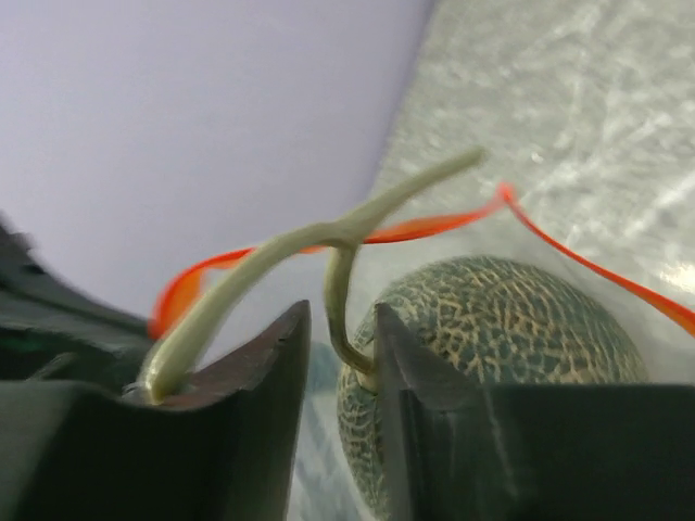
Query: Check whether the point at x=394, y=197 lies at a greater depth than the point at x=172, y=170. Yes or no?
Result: no
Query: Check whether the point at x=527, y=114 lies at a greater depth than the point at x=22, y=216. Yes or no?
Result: no
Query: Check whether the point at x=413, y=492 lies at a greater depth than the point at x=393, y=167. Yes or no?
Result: no
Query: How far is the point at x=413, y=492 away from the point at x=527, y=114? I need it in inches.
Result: 16.1 inches
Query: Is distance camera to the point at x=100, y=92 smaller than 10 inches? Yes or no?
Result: no
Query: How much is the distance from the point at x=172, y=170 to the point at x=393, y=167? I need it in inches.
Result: 12.7 inches
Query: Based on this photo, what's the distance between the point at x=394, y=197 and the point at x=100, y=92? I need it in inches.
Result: 23.0 inches
